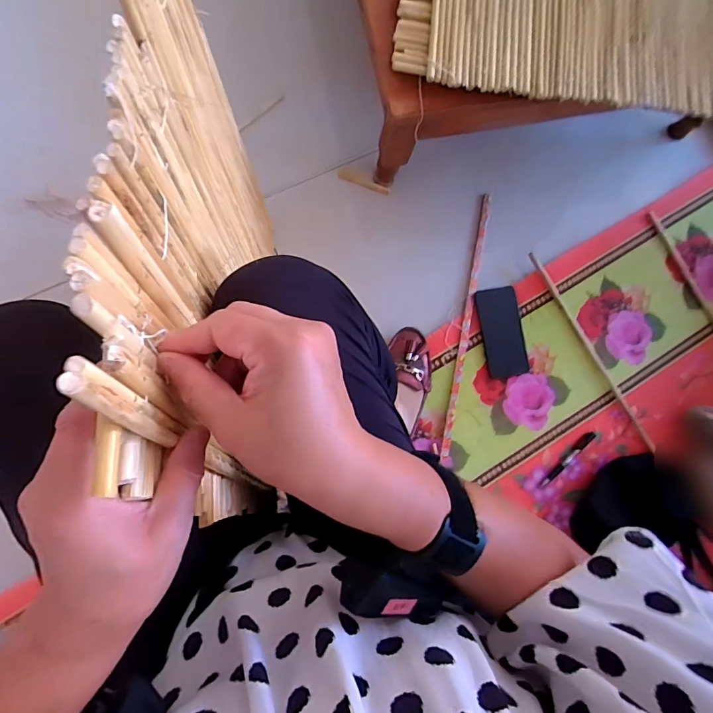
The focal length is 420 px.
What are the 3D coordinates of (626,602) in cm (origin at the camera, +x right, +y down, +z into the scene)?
(15.8, 14.4, 24.4)

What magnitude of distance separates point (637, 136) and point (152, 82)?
93.6 cm

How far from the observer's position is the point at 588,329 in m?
0.734

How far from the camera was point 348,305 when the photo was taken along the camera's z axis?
13.75 inches

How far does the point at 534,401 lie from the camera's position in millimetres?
729

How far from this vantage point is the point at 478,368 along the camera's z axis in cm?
73.2

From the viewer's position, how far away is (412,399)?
2.230ft

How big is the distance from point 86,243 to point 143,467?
0.358 feet

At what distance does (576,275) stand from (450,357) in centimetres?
27.5

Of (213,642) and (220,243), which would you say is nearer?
(213,642)

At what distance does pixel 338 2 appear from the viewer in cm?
86.6

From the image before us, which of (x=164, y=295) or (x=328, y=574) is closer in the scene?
(x=164, y=295)

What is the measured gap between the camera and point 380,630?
264 mm

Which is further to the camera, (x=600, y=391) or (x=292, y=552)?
(x=600, y=391)

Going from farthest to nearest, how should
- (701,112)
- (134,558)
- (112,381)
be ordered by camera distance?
1. (701,112)
2. (134,558)
3. (112,381)

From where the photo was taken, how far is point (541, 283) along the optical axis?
29.17 inches

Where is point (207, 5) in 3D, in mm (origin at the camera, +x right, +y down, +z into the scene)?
(-363, -853, 1013)

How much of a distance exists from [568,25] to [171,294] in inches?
24.02

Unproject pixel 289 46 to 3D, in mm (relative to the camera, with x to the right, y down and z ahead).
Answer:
(-153, -705, 946)

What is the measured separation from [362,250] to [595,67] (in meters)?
0.468

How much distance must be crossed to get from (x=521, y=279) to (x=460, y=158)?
244mm

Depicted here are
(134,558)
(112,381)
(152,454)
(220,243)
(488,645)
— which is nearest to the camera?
(112,381)

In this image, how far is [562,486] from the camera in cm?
74.2
